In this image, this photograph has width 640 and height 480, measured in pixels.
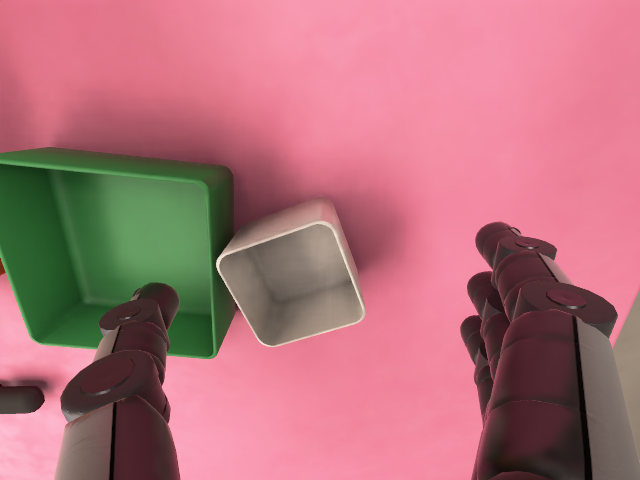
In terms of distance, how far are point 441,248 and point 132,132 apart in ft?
0.772

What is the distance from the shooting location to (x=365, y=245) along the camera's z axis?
0.744 feet

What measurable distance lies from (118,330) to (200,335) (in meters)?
0.136

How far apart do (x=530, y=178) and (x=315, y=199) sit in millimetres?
151

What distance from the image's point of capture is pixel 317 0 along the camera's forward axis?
0.167 meters

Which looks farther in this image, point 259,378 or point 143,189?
point 259,378

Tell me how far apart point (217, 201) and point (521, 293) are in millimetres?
155

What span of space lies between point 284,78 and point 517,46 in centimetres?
14.1

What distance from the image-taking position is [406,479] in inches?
13.64

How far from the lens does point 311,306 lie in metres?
0.221

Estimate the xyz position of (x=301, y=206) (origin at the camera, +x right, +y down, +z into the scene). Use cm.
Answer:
(-1.3, -2.3, 20.0)

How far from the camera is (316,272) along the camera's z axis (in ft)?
0.770

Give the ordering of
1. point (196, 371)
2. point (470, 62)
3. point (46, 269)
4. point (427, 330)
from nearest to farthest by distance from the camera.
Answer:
1. point (470, 62)
2. point (46, 269)
3. point (427, 330)
4. point (196, 371)

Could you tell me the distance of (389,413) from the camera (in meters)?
0.302

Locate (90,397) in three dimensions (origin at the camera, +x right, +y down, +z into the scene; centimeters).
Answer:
(-5.8, 4.0, 7.4)

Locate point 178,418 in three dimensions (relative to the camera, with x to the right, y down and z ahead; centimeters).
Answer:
(-14.9, 18.8, 30.8)

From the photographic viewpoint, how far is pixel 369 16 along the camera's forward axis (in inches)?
6.67

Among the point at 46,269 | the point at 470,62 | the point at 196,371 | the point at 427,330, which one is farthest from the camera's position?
the point at 196,371

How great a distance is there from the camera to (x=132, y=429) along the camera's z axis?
66 millimetres

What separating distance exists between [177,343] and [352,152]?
18.7 centimetres

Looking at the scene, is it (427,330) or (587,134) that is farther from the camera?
(427,330)

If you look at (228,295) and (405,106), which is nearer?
(405,106)

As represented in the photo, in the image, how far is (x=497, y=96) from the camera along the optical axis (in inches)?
7.28
